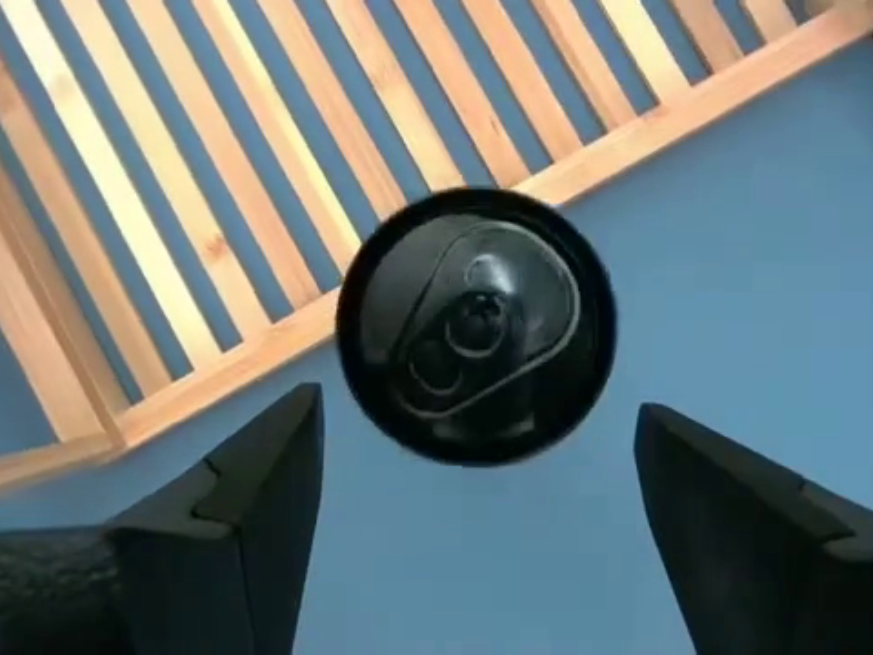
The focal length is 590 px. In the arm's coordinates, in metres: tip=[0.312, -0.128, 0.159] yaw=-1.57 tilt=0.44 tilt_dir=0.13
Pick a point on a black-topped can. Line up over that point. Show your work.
Black-topped can: pixel (477, 328)
Spot straight below the gripper: (500, 426)
Gap right in the image ≈ -0.004 m
Gap up in the image ≈ 0.019 m
Image right, in the arm's axes = (cos(yaw), sin(yaw)) = (cos(-1.57), sin(-1.57)) = (0.001, -1.000)
Image up, in the arm's axes = (-sin(yaw), cos(yaw)) = (1.000, 0.001)
Move = gap right × image right + gap up × image up = -0.004 × (0.001, -1.000) + 0.019 × (1.000, 0.001) = (0.019, 0.004) m
New position = tip + move = (0.312, -0.128) + (0.019, 0.004) = (0.331, -0.124) m
Length of the move = √(0.019² + 0.004²) = 0.019 m
Lined up to begin with (within 0.02 m)? 0.019 < 0.02, so yes
